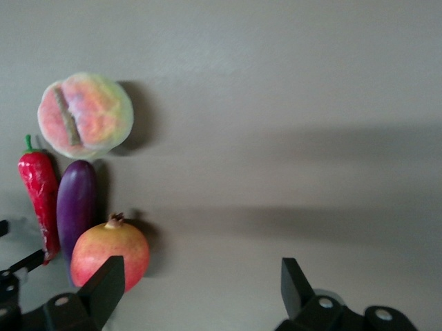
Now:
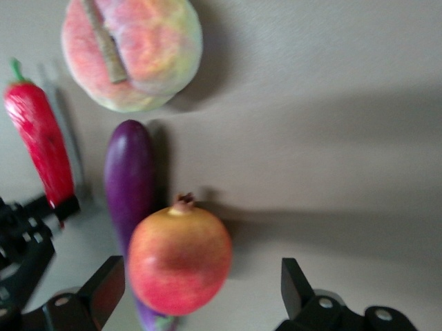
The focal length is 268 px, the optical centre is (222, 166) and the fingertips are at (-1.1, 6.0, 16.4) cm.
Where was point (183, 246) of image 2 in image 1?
[111, 249]
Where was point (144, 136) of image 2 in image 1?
[90, 172]
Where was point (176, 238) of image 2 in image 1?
[107, 244]
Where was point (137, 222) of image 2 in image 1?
[81, 232]
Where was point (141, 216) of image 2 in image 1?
[85, 228]
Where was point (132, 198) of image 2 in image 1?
[78, 215]
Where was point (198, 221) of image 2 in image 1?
[124, 232]
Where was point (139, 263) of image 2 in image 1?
[79, 261]
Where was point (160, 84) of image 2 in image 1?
[102, 146]
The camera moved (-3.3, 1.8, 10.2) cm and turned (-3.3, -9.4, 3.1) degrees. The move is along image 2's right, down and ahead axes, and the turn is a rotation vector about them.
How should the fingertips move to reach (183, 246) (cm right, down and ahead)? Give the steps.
Same point in image 1: (111, 249)
Lens distortion: small
Without the rotation = (111, 249) rotated by (3.3, 9.4, -3.1) degrees = (165, 233)
Shift in x = 165 − 183 = -18 px
Pixels from centre = 165 − 222 = -57 px
Depth = (focal length × move right − pixels from centre × move ahead) ÷ shift = (268 × (-3.3) − (-57) × 10.2) ÷ (-18) = (-884.4 − (-581.4)) ÷ (-18) = -303 ÷ (-18) = 16.8 cm
Right of the camera = (x − centre x) × depth ÷ focal length = (183 − 222) × 16.8 ÷ 268 = -2.4 cm
Down from the camera = (y − centre y) × depth ÷ focal length = (246 − 166) × 16.8 ÷ 268 = 5.0 cm
Offset = (right, down, depth) − fingertips = (-2.4, 5.0, 16.8) − (-1.1, 6.0, 16.4) = (-1.3, -1.0, 0.4) cm
Is that point where the fingertips would close? maybe
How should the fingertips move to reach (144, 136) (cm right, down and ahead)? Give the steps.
Same point in image 1: (90, 172)
Lens distortion: small
Without the rotation = (90, 172) rotated by (3.3, 9.4, -3.1) degrees = (141, 162)
Shift in y = 162 − 136 = 26 px
Pixels from centre = 162 − 166 = -4 px
Depth = (focal length × move down − pixels from centre × move ahead) ÷ shift = (268 × 1.8 − (-4) × 10.2) ÷ 26 = (482.4 − (-40.8)) ÷ 26 = 523.2 ÷ 26 = 20.1 cm
Right of the camera = (x − centre x) × depth ÷ focal length = (144 − 222) × 20.1 ÷ 268 = -5.9 cm
Down from the camera = (y − centre y) × depth ÷ focal length = (136 − 166) × 20.1 ÷ 268 = -2.2 cm
Offset = (right, down, depth) − fingertips = (-5.9, -2.2, 20.1) − (-1.1, 6.0, 16.4) = (-4.8, -8.2, 3.7) cm
Is that point where the fingertips would close? no
